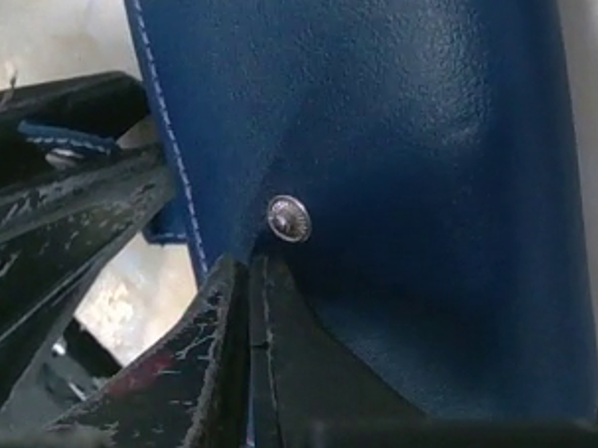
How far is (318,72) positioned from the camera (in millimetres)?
128

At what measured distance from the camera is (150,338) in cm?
20.2

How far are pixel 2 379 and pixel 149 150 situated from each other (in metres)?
0.056

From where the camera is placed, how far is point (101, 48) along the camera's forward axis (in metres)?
0.177

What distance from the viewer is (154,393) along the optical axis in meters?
0.088

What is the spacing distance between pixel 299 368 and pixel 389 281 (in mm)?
42

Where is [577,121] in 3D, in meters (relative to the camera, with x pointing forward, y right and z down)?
(0.130, 0.042, -0.016)

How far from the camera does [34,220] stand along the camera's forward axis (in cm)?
14.7

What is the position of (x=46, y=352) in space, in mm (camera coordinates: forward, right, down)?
(175, -52, 26)

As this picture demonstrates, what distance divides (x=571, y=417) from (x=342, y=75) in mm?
62

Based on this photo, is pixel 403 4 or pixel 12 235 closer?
pixel 403 4

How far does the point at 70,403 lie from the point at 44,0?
0.105 meters

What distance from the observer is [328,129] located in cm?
13.1

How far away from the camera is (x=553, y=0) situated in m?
0.116

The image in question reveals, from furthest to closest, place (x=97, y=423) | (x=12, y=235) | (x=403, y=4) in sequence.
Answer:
(x=12, y=235)
(x=403, y=4)
(x=97, y=423)

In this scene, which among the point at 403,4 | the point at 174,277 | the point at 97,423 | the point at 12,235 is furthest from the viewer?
the point at 174,277

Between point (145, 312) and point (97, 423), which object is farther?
point (145, 312)

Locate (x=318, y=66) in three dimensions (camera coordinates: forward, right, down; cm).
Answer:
(12.7, 0.3, -2.4)

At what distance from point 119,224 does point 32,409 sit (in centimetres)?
9.5

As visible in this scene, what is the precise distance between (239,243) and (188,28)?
0.125 ft

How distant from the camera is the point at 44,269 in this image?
0.159 meters

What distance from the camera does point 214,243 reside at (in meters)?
0.153
